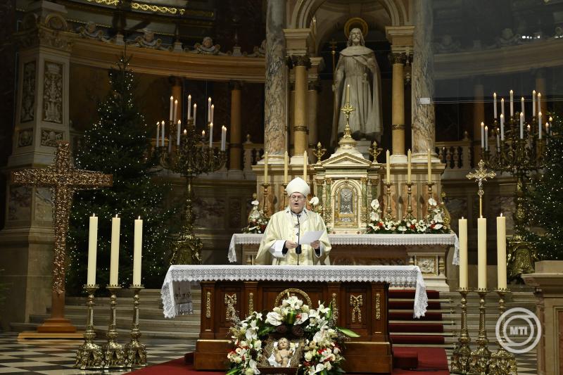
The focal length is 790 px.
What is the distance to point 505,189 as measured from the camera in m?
16.9

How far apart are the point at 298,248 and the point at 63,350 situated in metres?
4.46

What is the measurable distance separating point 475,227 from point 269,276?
10801 millimetres

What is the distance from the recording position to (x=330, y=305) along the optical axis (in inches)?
272

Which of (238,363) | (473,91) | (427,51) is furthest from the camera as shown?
(427,51)

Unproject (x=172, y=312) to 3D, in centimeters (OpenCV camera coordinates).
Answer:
(-104, 118, 756)

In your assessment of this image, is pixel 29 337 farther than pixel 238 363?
Yes

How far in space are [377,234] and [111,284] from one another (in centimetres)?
576

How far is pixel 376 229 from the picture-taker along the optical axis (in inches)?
512

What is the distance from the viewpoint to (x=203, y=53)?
18.8 m

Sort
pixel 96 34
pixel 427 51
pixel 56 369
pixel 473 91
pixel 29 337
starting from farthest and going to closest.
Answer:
1. pixel 96 34
2. pixel 427 51
3. pixel 29 337
4. pixel 56 369
5. pixel 473 91

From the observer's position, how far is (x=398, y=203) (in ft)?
46.5

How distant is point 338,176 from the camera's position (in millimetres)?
13516

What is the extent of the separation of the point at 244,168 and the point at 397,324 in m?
8.14

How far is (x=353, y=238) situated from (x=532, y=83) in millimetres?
10049

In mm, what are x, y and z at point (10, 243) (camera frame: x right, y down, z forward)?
(-5208, 1070, 15297)

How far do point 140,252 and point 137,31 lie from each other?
11709 millimetres

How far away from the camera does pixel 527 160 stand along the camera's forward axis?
13445 millimetres

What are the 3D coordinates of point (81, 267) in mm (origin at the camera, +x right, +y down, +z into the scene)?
(-3746, 1493, 14922)

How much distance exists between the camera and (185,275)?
7488 mm

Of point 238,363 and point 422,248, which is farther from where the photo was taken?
point 422,248

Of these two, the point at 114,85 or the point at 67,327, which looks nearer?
the point at 67,327

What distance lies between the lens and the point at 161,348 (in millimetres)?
10516
